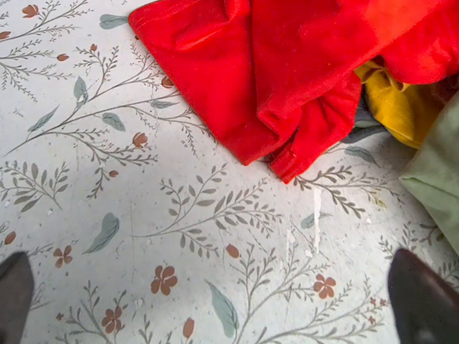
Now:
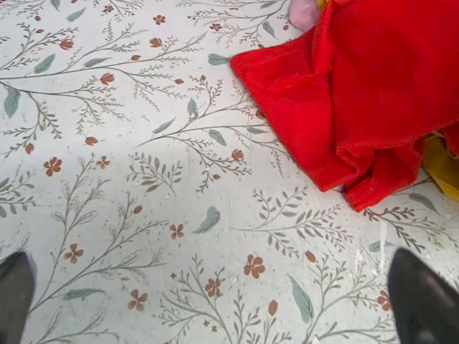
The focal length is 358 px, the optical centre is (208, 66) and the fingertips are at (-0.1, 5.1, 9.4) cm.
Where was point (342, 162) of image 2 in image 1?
[264, 126]
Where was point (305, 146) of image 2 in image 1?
[222, 113]
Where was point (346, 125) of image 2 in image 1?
[268, 77]
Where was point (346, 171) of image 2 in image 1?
[269, 136]
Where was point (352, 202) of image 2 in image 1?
[280, 172]
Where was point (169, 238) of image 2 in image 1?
[53, 268]
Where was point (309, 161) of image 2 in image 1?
[228, 130]
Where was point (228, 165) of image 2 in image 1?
[128, 156]
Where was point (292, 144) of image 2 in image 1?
[207, 113]
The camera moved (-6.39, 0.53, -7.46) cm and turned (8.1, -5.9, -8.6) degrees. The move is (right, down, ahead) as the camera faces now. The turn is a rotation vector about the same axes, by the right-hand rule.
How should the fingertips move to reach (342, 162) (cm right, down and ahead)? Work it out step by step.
Match in image 1: (264, 126)
Lens distortion: small
With the camera's turn undone = (264, 126) rotated by (-8.1, 5.9, 8.6) degrees = (291, 193)
Parallax in x = 291 - 342 = -51 px
Pixels from centre = 291 - 208 = 83 px
Depth = (focal length * move right - pixels from centre * move ahead) / parallax = (358 * (-6.39) - 83 * (-7.46)) / (-51) = (-2287.62 - (-619.18)) / (-51) = -1668.44 / (-51) = 32.7 cm
Right of the camera ≈ 12.2 cm
Down from the camera ≈ 8.2 cm
From the fingertips = (right, down, depth) - fingertips = (12.2, 8.2, 32.7) - (-0.1, 5.1, 9.4) = (12.3, 3.1, 23.3) cm
Between the fingers? no
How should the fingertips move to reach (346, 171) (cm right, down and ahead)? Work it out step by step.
Match in image 1: (269, 136)
Lens distortion: small
With the camera's turn undone = (269, 136) rotated by (-8.1, 5.9, 8.6) degrees = (295, 204)
Parallax in x = 295 - 346 = -51 px
Pixels from centre = 295 - 208 = 87 px
Depth = (focal length * move right - pixels from centre * move ahead) / parallax = (358 * (-6.39) - 87 * (-7.46)) / (-51) = (-2287.62 - (-649.02)) / (-51) = -1638.6 / (-51) = 32.1 cm
Right of the camera ≈ 12.3 cm
Down from the camera ≈ 8.8 cm
From the fingertips = (right, down, depth) - fingertips = (12.3, 8.8, 32.1) - (-0.1, 5.1, 9.4) = (12.4, 3.7, 22.7) cm
Between the fingers? no
